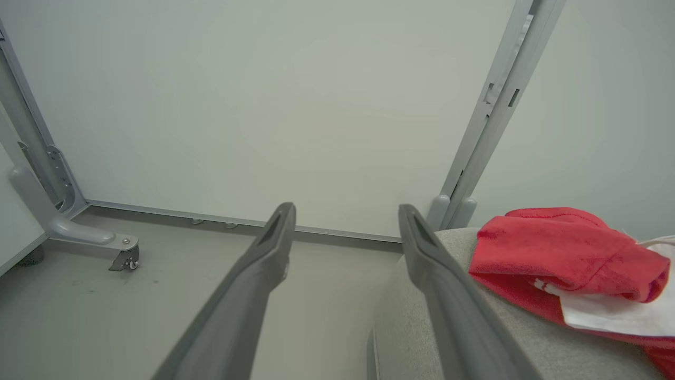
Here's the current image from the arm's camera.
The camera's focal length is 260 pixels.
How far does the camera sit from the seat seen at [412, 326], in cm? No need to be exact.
31
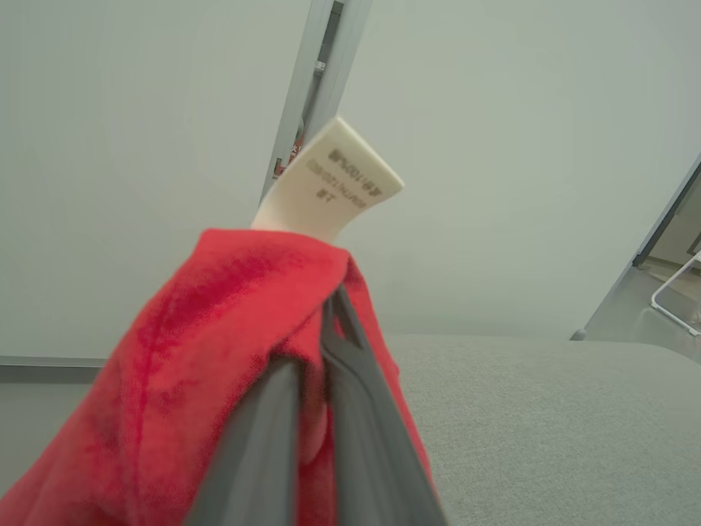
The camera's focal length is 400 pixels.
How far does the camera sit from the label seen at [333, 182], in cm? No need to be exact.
10
